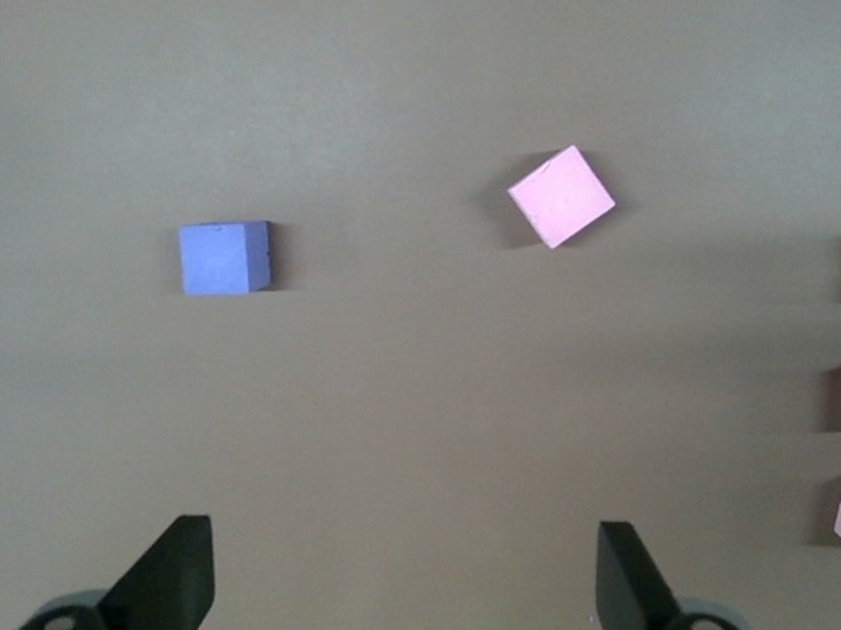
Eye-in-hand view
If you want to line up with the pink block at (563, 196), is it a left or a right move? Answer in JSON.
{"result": "right"}

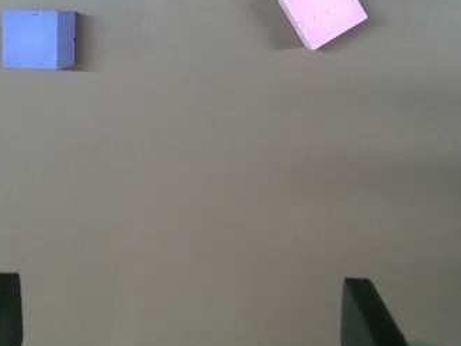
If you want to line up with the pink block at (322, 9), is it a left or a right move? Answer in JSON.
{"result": "right"}

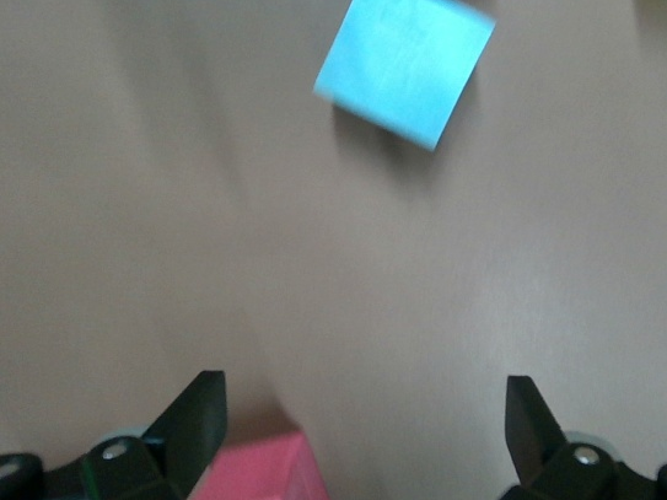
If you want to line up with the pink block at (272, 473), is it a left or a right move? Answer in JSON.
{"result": "left"}

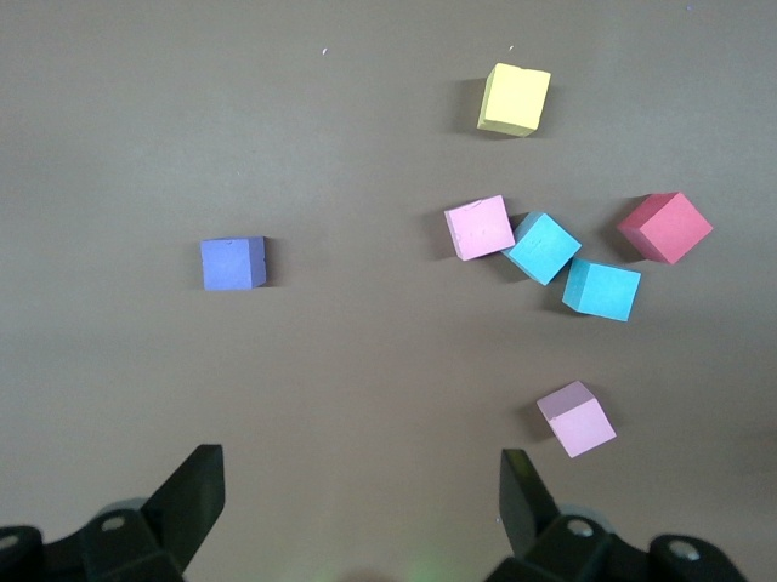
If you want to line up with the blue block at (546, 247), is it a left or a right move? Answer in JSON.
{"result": "right"}

